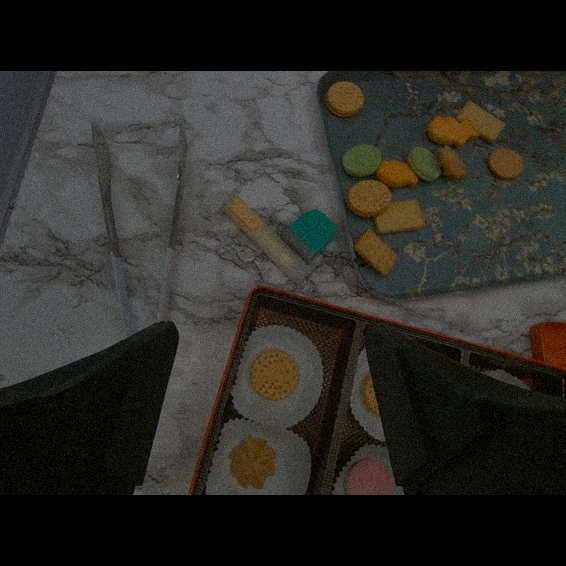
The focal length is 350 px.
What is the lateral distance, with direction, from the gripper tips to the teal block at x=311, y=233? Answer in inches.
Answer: 1.4 inches to the right.
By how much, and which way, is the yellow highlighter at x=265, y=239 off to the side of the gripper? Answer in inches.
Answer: 0.6 inches to the left.
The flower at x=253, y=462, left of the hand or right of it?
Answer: Left.
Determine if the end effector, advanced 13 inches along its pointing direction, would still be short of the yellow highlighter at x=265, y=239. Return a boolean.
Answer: False
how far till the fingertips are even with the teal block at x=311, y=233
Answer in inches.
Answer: 7.9 inches.
